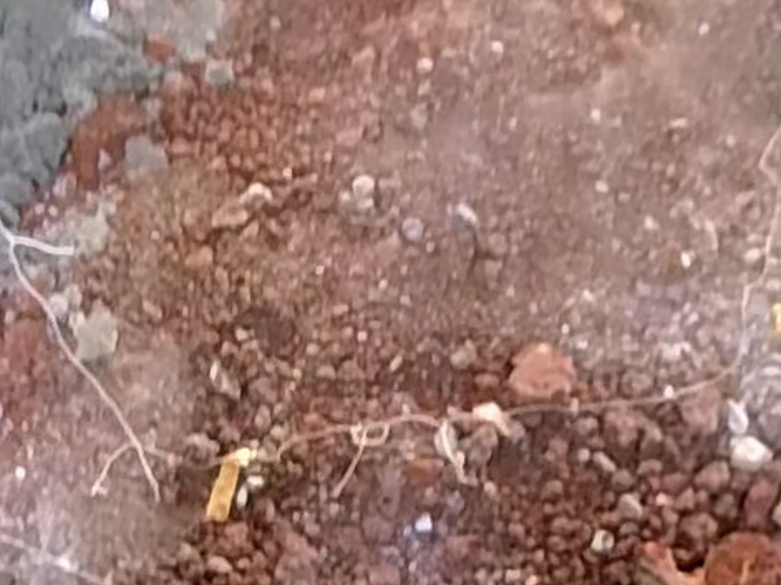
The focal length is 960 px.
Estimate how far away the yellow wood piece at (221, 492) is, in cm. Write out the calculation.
Opposite edges: (234, 452), (215, 523)
Physical span ~ 4.8 cm
Span in pixels = sqrt((234 - 215)**2 + (523 - 452)**2) = 73 px
Distance = focal length * physical span / span in pixels = 960 * 4.8 / 73 = 63.1 cm
